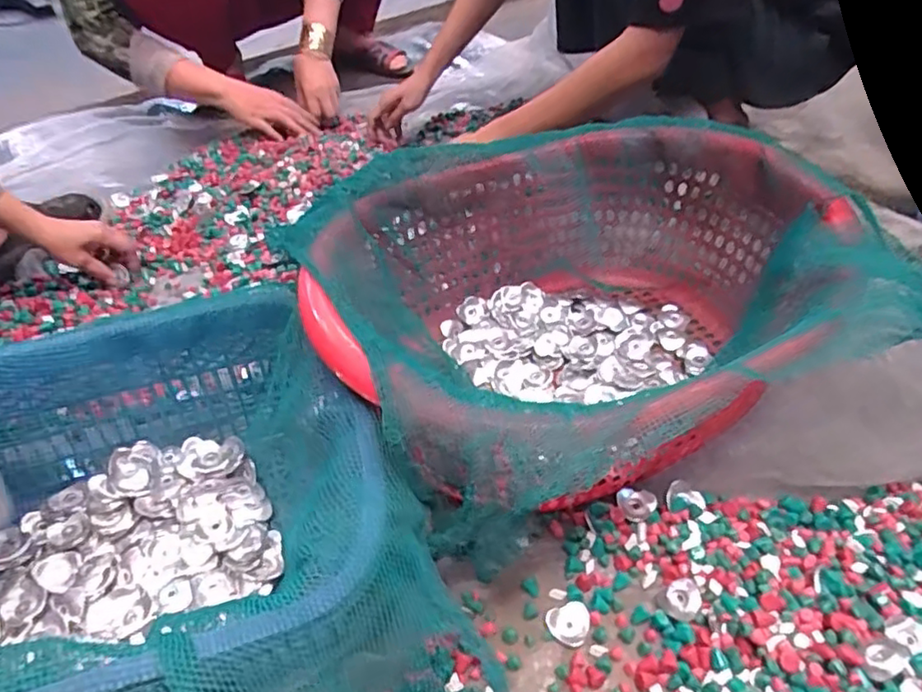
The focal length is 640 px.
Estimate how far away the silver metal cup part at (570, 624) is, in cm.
54.4
